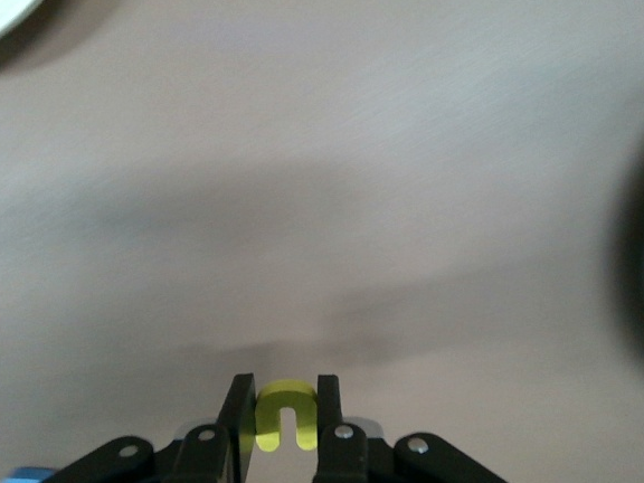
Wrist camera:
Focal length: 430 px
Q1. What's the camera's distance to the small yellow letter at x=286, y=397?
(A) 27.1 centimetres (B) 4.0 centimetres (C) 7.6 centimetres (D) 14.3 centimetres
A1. D

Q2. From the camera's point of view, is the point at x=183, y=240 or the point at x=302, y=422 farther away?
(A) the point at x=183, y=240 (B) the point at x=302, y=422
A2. A

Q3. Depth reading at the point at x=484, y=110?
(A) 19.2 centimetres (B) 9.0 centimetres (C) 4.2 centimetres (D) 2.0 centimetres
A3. A

